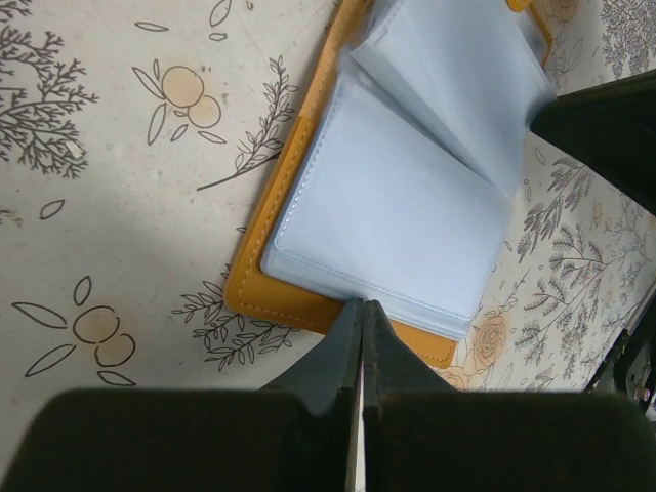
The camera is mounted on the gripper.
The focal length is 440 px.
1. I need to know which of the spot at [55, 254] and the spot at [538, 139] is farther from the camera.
the spot at [538, 139]
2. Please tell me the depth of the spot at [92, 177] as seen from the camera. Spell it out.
ten centimetres
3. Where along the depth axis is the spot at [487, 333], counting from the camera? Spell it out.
twenty centimetres
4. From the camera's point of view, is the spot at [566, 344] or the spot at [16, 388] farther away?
the spot at [566, 344]
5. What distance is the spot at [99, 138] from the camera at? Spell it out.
ten centimetres
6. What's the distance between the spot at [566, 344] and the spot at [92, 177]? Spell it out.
twenty-six centimetres
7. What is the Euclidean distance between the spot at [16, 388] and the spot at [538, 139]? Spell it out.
twenty-two centimetres
